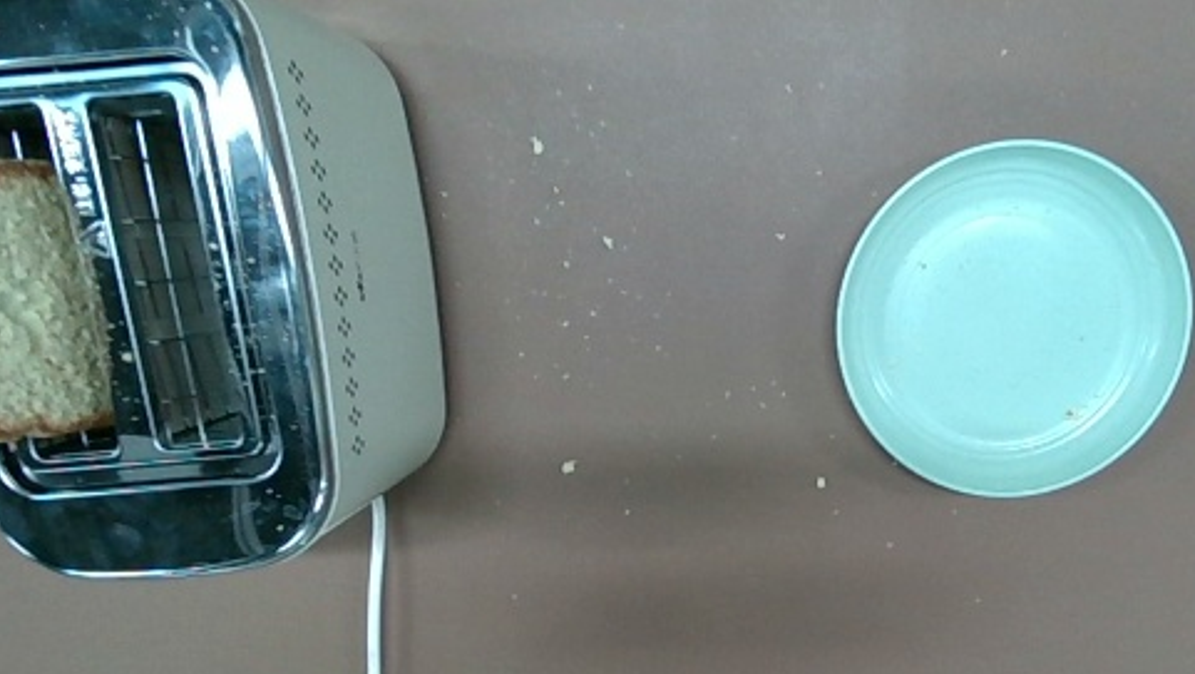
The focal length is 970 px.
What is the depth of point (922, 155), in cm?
53.8
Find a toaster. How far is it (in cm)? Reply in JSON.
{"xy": [224, 138], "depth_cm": 36.6}
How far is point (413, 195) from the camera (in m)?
0.517
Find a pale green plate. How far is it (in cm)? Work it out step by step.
Pixel: (1014, 312)
Endpoints: (838, 318), (1191, 318)
Size in the image = 1191 − 838 = 353 px
Physical size ≈ 19.8 cm
Distance from the camera = focal length × physical size ÷ size in the image = 970 × 19.8 ÷ 353 = 54.4 cm
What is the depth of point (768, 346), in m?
0.562
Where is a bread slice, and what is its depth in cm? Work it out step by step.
Pixel: (21, 361)
Endpoints: (21, 162), (21, 436)
Size in the image = 436 − 162 = 274 px
Physical size ≈ 10.6 cm
Distance from the camera = focal length × physical size ÷ size in the image = 970 × 10.6 ÷ 274 = 37.5 cm
